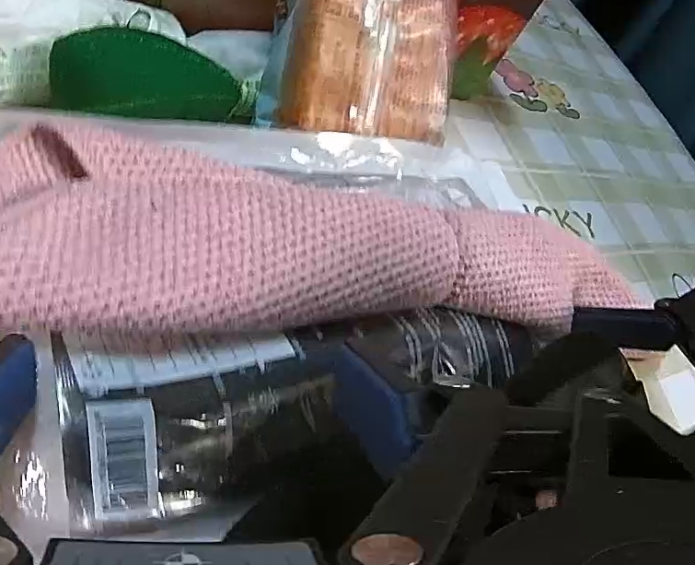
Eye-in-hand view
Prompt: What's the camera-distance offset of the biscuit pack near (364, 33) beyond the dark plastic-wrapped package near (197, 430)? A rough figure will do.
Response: approx. 10 cm

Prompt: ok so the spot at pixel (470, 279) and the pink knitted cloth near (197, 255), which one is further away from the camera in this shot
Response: the spot at pixel (470, 279)

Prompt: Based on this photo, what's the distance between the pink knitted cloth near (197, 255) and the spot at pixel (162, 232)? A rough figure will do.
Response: approx. 1 cm

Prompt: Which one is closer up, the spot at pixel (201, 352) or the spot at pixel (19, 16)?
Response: the spot at pixel (201, 352)

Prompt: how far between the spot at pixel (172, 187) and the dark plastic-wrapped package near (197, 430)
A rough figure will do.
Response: approx. 7 cm

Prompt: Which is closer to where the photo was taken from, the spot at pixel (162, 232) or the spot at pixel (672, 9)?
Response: the spot at pixel (162, 232)

